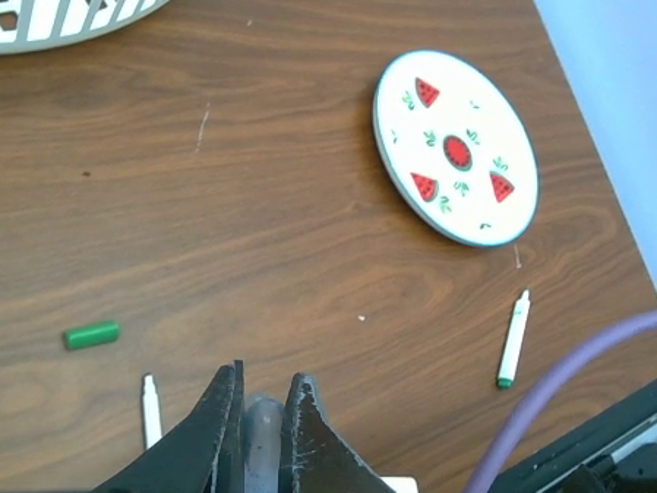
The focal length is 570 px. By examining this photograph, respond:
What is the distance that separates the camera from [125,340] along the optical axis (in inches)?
13.95

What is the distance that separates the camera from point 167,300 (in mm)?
378

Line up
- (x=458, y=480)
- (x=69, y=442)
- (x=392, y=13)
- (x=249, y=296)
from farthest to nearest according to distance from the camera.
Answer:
(x=392, y=13) → (x=458, y=480) → (x=249, y=296) → (x=69, y=442)

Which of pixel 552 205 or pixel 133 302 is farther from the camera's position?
pixel 552 205

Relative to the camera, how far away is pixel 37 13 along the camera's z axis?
14.01 inches

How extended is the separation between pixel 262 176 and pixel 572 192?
402 mm

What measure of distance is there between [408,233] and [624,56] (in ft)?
1.504

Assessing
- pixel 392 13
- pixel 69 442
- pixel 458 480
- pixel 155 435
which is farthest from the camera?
pixel 392 13

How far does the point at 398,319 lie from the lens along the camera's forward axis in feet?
1.567

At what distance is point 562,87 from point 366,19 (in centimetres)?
30.2

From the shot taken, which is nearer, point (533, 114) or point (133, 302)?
point (133, 302)

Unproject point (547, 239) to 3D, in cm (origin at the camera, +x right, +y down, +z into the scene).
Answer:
(23.4, -0.7, 62.3)

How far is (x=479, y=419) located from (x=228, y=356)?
0.235 metres

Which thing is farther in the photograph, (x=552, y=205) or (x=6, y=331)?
(x=552, y=205)

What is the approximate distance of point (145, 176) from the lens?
40.1 cm

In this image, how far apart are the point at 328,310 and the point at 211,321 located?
9.7cm

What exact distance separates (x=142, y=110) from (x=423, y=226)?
10.32 inches

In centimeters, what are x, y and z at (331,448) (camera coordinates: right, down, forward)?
(0.0, 3.3, 9.0)

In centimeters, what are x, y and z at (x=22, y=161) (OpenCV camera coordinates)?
(-19.6, -5.4, 35.9)

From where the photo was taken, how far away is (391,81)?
1.800 feet

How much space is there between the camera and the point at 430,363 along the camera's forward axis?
480 millimetres

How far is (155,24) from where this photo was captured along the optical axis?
17.74 inches

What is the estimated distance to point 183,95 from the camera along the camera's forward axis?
0.442m
